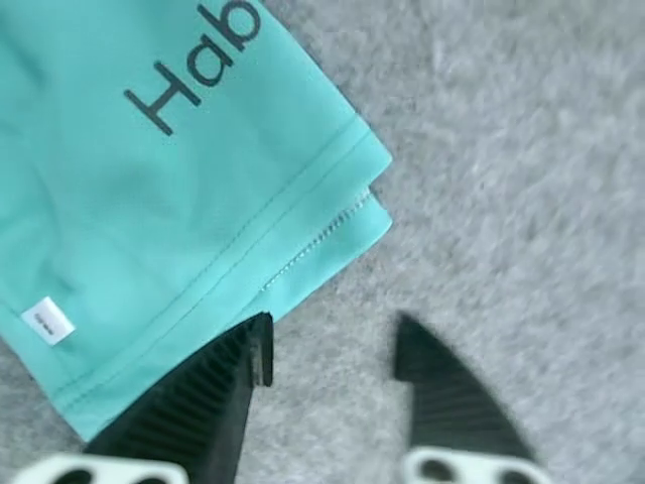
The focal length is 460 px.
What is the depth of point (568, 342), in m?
0.180
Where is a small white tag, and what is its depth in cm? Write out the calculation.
Location: (46, 321)
Edge pixels: (33, 305), (63, 338)
Apparent size = √((63 - 33)² + (338 - 305)²) = 45 px
Physical size ≈ 1.6 cm
Distance from the camera = focal length · physical size / apparent size = 460 · 1.6 / 45 = 16.4 cm
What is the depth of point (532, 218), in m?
0.170
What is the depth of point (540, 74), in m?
0.161
